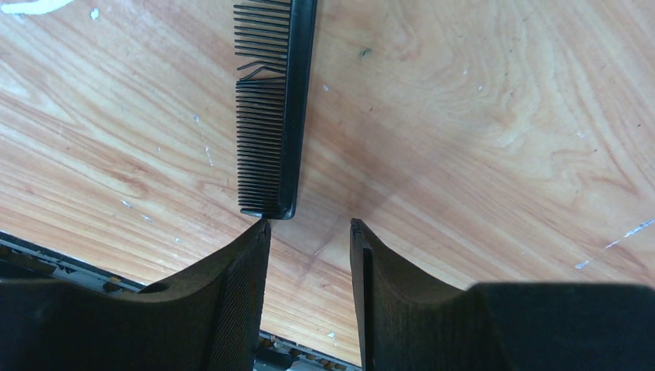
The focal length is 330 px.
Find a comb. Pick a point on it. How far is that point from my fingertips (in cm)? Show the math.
Where the fingertips would meet: at (311, 227), depth ≈ 14.9 cm
Comb: at (280, 116), depth ≈ 12.0 cm
Forward = object depth - fingertip depth = 12.0 - 14.9 = -2.9 cm
Right of the fingertips ≈ -1.0 cm
Down from the fingertips ≈ -4.4 cm
Total distance = √(forward² + right² + down²) = √((-2.9)² + (-1.0)² + (-4.4)²) = 5.4 cm
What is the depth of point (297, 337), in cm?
20.5
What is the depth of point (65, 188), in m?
0.136
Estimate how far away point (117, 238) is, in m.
0.152
